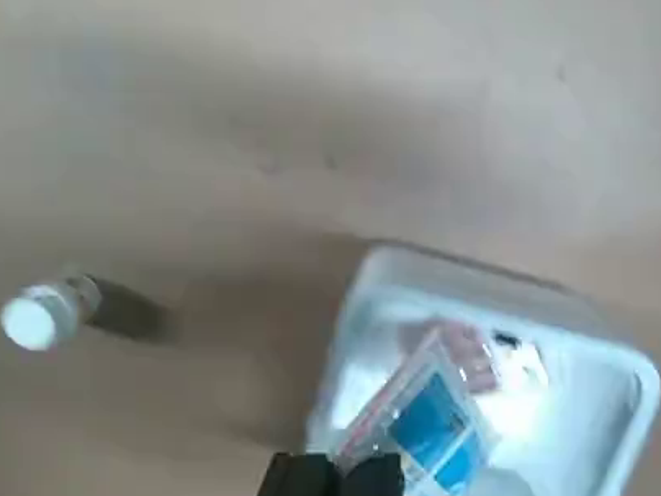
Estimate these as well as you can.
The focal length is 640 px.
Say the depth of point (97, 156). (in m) 0.399 metres
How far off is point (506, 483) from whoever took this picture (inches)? 15.4 inches
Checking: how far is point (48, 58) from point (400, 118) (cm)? 20.9 centimetres
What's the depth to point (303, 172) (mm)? 387 millimetres
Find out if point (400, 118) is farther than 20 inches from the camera No
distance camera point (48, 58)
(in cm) 39.0 centimetres
